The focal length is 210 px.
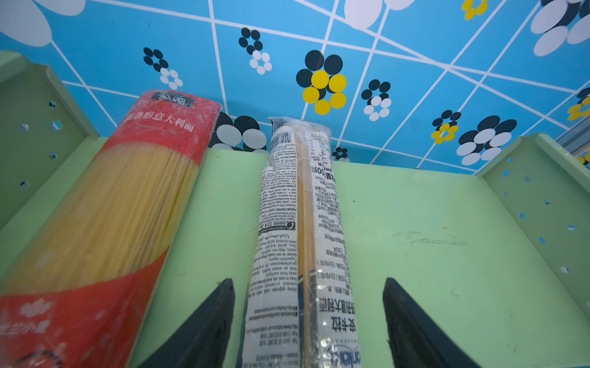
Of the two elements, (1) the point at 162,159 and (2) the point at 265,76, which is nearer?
(1) the point at 162,159

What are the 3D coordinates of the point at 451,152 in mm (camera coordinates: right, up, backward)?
(355, 40, -514)

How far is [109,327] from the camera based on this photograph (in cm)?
10.9

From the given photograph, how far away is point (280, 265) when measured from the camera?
0.140m

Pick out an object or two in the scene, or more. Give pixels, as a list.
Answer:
- red-ended clear bag [127, 207]

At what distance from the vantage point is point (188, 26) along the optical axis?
325 mm

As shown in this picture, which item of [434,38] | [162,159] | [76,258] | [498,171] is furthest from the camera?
[434,38]

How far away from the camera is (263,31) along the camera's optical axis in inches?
12.99

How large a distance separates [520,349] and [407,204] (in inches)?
5.39

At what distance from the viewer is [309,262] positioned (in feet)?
0.476

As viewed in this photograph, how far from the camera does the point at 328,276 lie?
0.143 meters

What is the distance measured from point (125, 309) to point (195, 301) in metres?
0.040

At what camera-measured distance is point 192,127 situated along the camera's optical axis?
0.707 feet

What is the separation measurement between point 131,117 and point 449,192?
369mm

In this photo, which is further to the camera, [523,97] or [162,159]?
[523,97]

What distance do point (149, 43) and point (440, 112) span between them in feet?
1.819

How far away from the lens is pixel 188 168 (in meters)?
0.191

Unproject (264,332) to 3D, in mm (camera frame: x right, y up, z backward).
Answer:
(-25, -88, -119)
